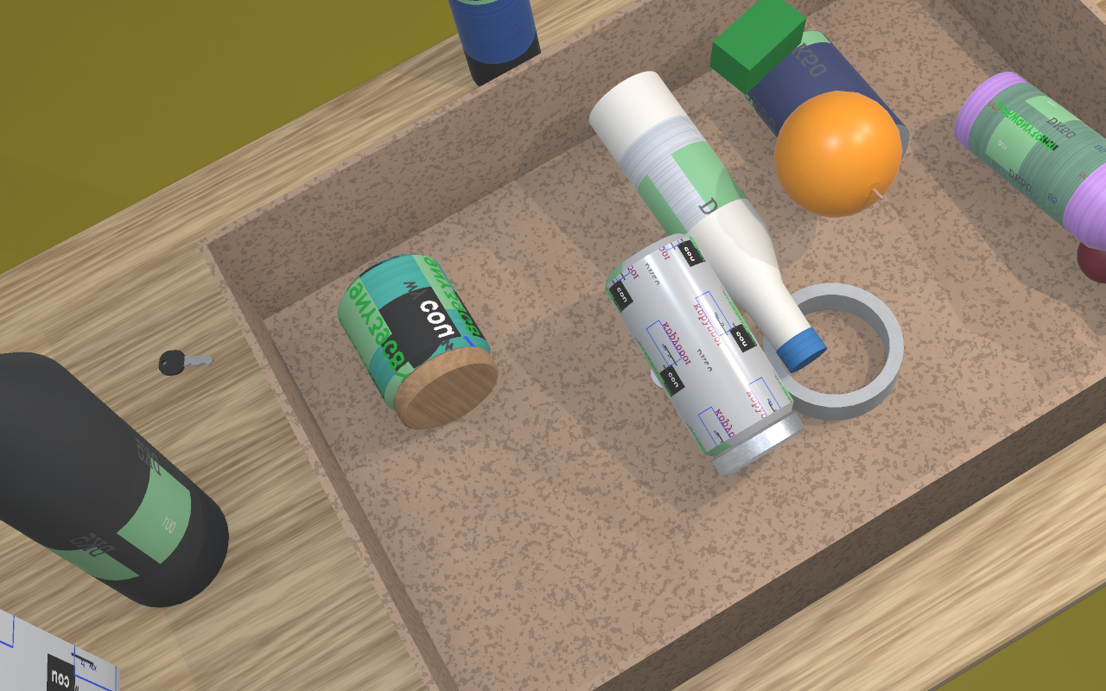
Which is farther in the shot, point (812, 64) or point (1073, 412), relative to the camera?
point (812, 64)

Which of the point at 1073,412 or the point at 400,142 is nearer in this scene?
the point at 1073,412

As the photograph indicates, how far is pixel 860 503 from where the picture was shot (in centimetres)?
88.5

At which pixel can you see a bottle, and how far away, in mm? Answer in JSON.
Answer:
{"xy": [702, 206], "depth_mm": 900}

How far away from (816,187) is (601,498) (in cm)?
25.4

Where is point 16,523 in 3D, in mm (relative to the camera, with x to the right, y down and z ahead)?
(-305, 101, 754)

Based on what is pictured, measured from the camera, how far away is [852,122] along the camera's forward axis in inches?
33.29

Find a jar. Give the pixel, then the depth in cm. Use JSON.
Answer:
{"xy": [702, 352], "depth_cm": 84.9}

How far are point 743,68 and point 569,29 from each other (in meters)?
0.22

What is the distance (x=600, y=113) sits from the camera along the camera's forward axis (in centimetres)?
93.5

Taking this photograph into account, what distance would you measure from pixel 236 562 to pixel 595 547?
253 mm

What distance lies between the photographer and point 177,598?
0.91 m

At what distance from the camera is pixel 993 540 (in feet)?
2.84

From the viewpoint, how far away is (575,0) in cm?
110.3

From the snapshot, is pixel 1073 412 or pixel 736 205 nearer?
pixel 1073 412

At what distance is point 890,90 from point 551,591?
0.46 meters

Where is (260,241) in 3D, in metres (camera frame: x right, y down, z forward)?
(-0.205, -0.073, 0.930)

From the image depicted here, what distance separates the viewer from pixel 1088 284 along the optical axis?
0.93 meters

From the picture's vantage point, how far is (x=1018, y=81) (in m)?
0.92
